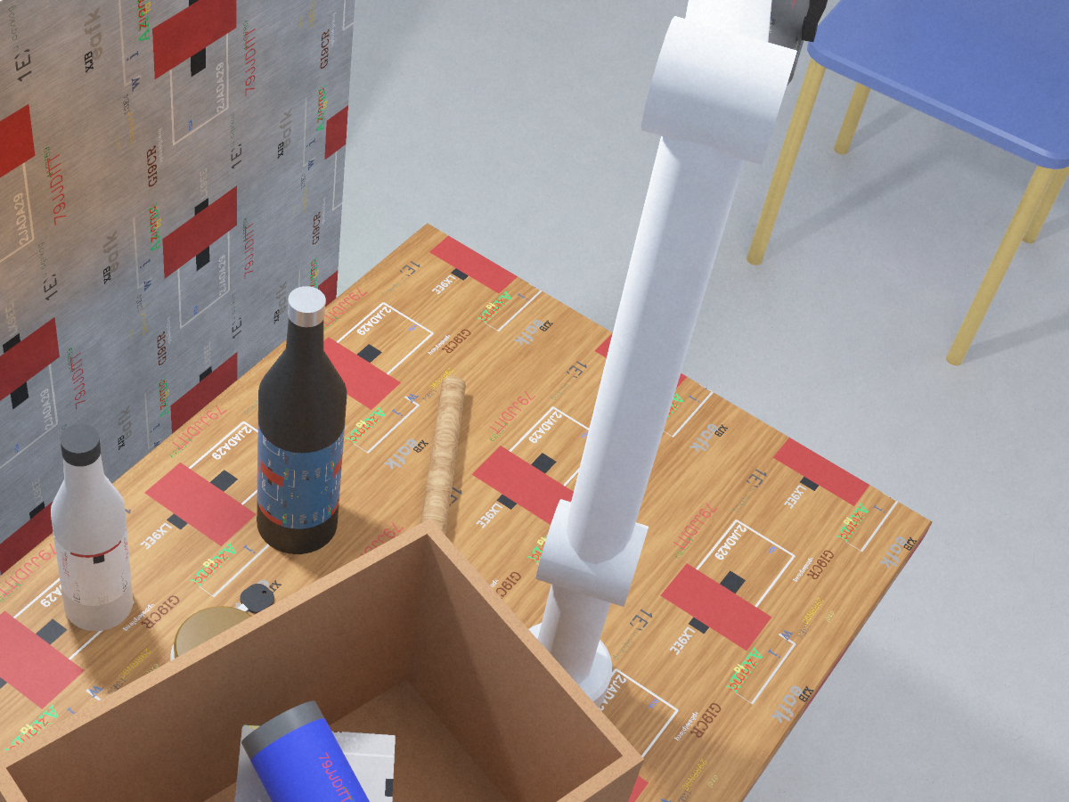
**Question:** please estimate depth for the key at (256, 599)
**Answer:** 1.48 m.

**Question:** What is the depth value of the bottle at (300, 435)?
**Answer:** 1.40 m.

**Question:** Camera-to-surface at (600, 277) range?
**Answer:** 2.76 m.

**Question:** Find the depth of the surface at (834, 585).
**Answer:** 1.59 m.

